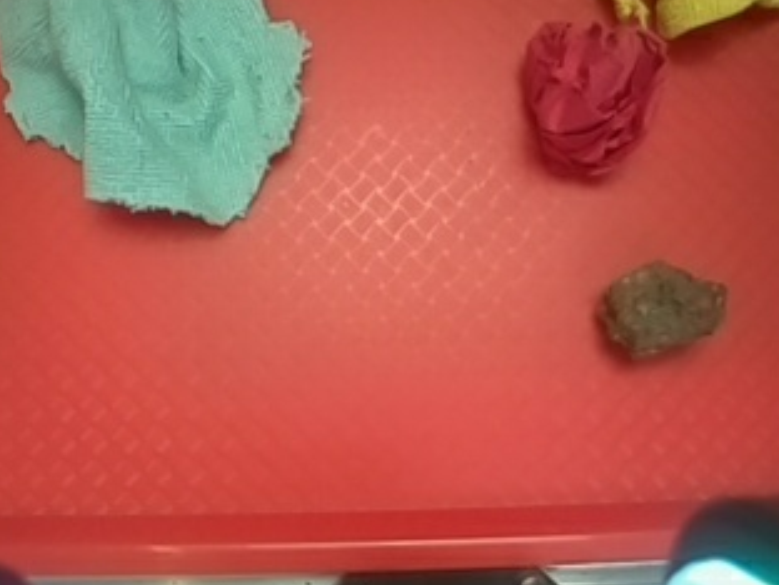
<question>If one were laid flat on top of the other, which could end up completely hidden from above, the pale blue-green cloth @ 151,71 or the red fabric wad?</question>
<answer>The red fabric wad.</answer>
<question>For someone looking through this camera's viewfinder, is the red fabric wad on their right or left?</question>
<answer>Right.</answer>
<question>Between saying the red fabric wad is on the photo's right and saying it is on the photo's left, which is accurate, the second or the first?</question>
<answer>The first.</answer>
